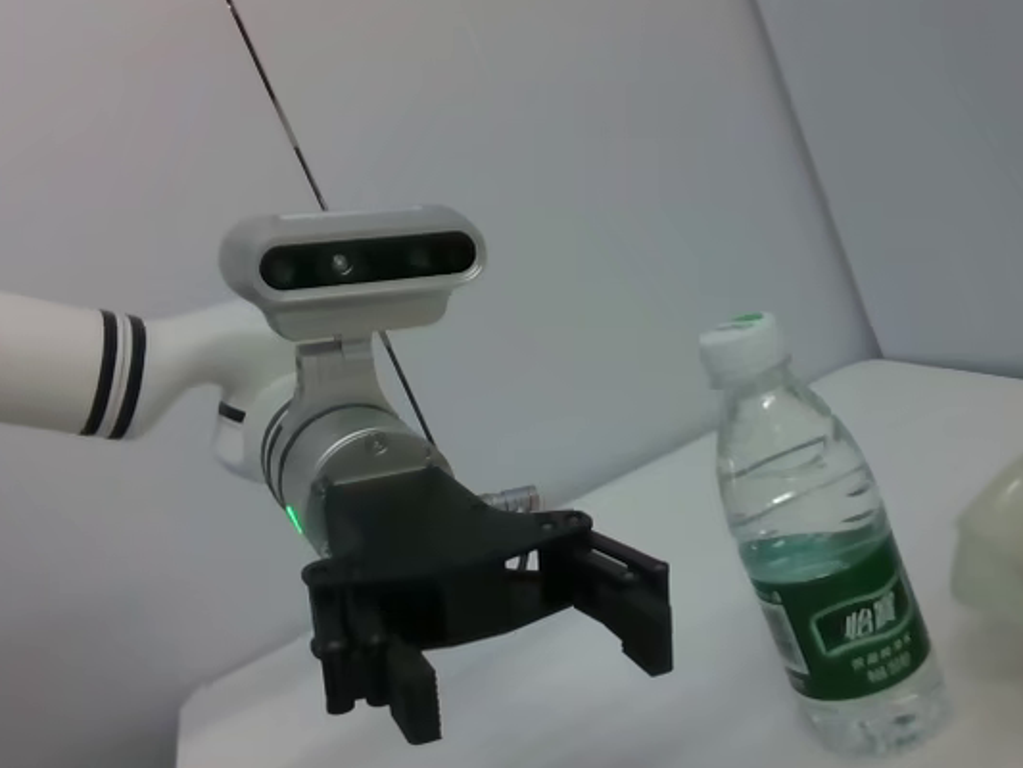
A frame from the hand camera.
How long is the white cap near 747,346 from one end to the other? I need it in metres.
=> 0.031
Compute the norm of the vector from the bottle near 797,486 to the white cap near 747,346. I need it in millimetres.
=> 56
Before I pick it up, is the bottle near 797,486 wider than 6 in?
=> no
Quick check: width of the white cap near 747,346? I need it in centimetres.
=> 2.2
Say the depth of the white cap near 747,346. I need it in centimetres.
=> 42.6
